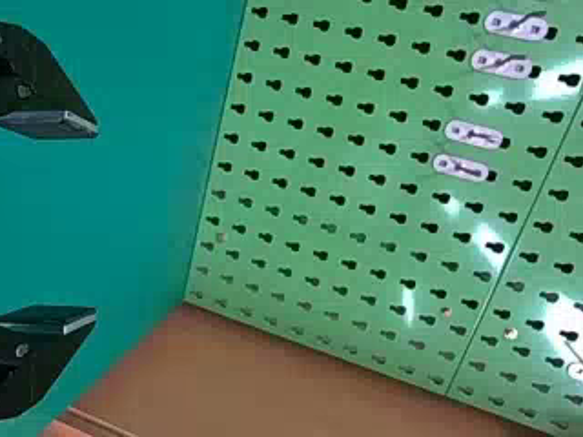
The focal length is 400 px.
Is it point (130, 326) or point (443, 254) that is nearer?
point (130, 326)

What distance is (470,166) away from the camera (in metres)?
0.599

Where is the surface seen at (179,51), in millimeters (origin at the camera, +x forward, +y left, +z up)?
(481, 140, 208)

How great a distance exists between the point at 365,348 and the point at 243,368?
21.9 cm

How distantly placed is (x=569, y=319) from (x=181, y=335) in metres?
0.635

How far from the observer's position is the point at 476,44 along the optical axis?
56.2 centimetres

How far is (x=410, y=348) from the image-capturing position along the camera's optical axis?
68.9 cm

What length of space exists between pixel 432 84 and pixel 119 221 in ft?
1.556

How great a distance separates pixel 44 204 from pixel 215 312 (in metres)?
0.479

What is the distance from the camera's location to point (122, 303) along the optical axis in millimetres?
542

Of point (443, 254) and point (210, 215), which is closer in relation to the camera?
point (443, 254)

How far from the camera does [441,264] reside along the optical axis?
0.644 metres

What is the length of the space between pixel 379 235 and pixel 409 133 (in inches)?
6.52

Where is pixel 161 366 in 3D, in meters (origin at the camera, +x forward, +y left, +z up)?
(0.643, 0.220, -0.250)

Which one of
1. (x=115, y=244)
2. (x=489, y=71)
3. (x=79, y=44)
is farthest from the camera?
(x=489, y=71)

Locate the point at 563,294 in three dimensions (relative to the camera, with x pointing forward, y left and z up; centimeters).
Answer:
(61.6, -40.9, -11.4)

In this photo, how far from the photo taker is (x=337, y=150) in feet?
2.077

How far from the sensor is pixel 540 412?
2.213 feet

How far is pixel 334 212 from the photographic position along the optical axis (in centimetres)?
65.7

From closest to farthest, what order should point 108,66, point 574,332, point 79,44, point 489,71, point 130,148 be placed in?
point 79,44, point 108,66, point 130,148, point 489,71, point 574,332

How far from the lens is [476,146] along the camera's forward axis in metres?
0.592

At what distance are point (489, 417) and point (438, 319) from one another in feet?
0.709

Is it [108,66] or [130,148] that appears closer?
[108,66]
